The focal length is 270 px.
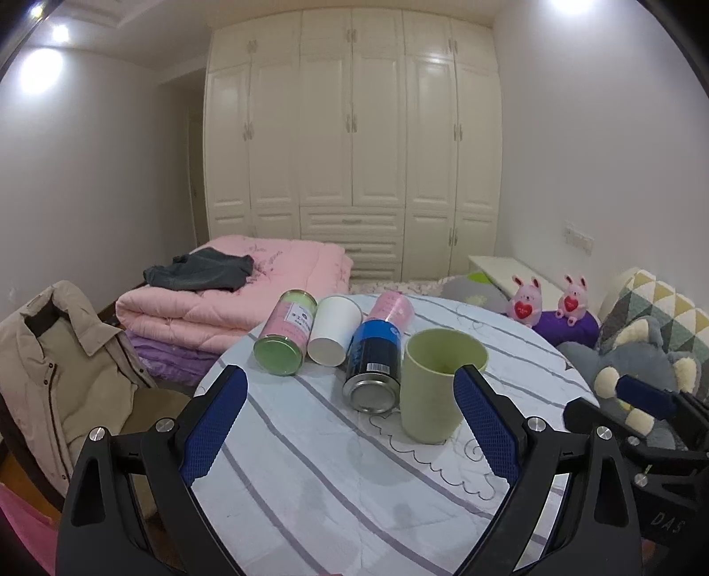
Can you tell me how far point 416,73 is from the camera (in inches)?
60.16

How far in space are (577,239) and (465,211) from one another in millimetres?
1005

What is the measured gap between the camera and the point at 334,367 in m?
0.362

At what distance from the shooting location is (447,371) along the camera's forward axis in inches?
10.43

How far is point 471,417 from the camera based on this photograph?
0.301 feet

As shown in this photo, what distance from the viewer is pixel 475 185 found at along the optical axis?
73.39 inches

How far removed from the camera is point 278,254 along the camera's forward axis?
1356 millimetres

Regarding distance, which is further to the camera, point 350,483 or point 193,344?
point 193,344

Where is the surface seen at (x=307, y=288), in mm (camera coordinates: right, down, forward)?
(-163, -15, 1084)

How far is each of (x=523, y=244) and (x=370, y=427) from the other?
1.879 metres

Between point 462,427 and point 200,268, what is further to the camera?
point 200,268

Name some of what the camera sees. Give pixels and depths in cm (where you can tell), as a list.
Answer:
- white paper cup (333,330): 35.4 cm
- chair (58,377)
- light green cup (432,390): 20.8 cm
- blue can (372,368): 27.4 cm
- pink cup (392,306): 40.1 cm
- round striped table (319,465): 21.9 cm

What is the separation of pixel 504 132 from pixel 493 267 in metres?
1.155

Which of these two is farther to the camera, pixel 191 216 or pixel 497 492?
pixel 191 216

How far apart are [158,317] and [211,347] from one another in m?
0.283

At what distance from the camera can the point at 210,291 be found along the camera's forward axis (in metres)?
0.936

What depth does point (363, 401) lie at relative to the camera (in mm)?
278

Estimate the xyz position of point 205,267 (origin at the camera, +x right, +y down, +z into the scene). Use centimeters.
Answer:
(-59.3, -10.2, 102.1)
